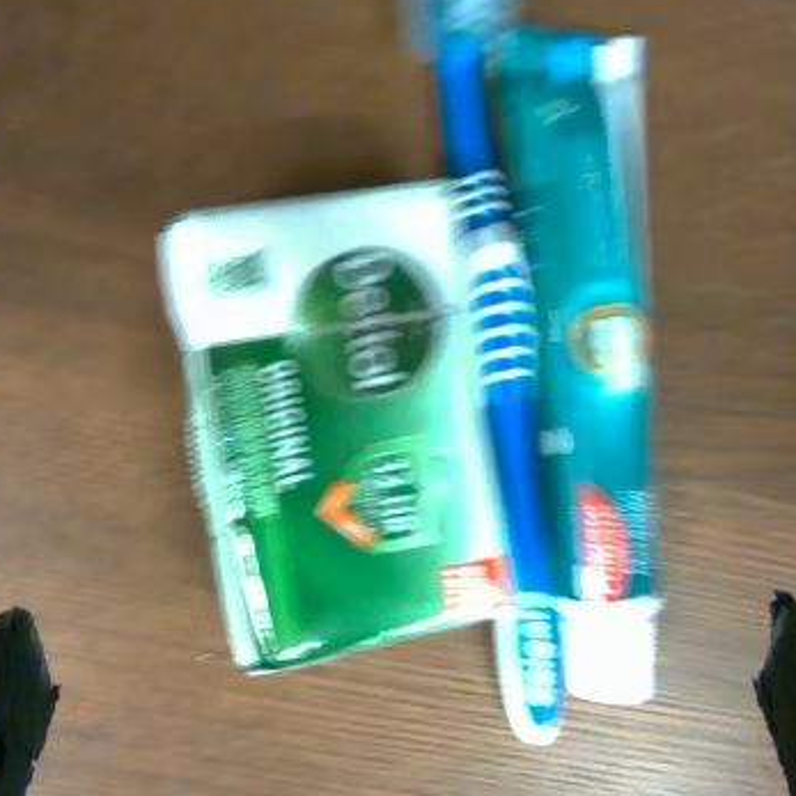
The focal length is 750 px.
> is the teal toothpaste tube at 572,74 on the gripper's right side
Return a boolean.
true
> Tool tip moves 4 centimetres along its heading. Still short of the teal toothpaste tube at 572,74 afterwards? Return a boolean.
true
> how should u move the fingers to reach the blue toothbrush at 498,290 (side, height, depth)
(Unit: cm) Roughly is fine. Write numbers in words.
right: two centimetres, up: two centimetres, forward: eight centimetres
